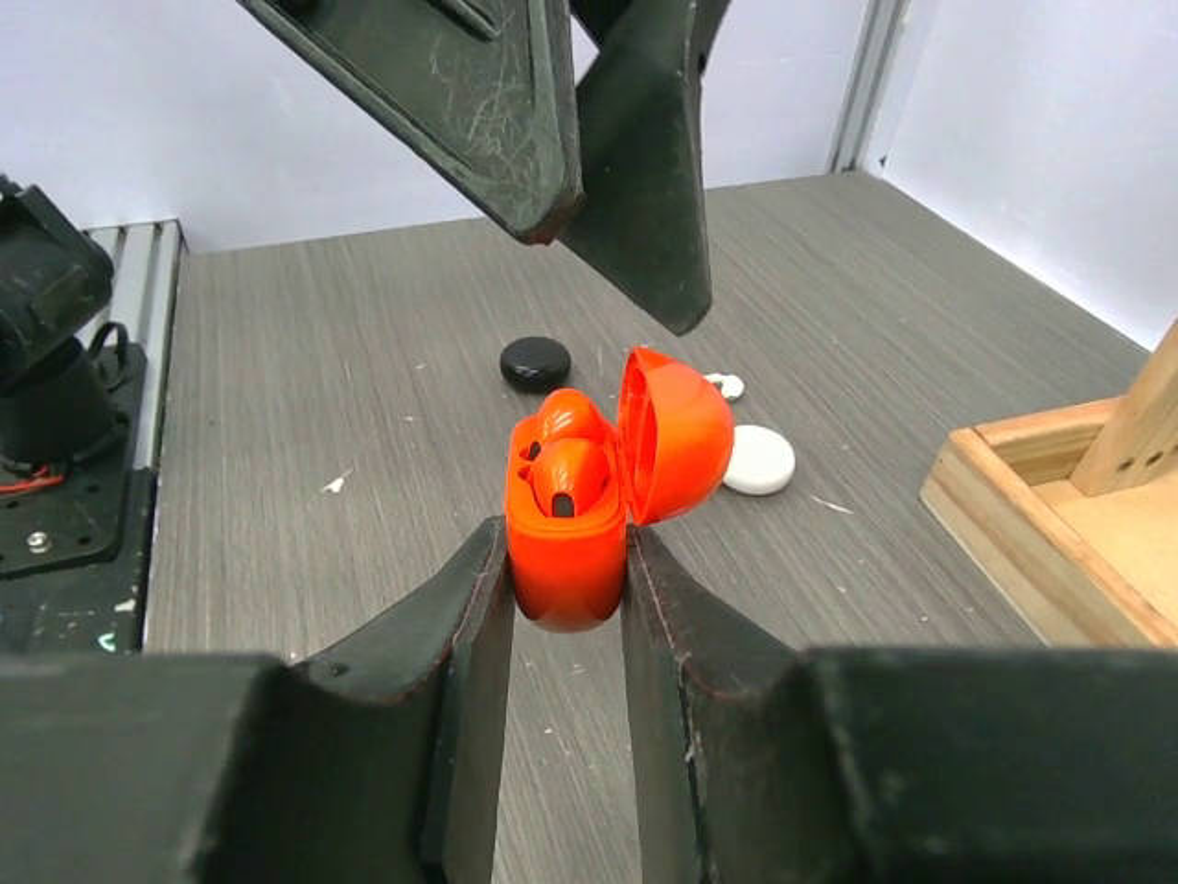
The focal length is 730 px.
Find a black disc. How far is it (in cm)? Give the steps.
Location: (534, 363)
Edges: (501, 365), (569, 365)
Size in the image = 569 - 501 = 68 px
Actual size ≈ 4.6 cm
Depth = focal length · actual size / size in the image = 730 · 4.6 / 68 = 49.4 cm
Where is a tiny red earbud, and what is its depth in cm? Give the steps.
Location: (571, 470)
Edges: (529, 477), (608, 477)
Size in the image = 608 - 529 = 79 px
Actual size ≈ 1.3 cm
Depth = focal length · actual size / size in the image = 730 · 1.3 / 79 = 12.0 cm
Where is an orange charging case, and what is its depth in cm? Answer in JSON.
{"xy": [669, 446], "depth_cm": 11.1}
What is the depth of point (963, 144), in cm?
70.8
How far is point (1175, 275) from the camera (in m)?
0.550
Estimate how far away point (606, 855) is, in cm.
28.3
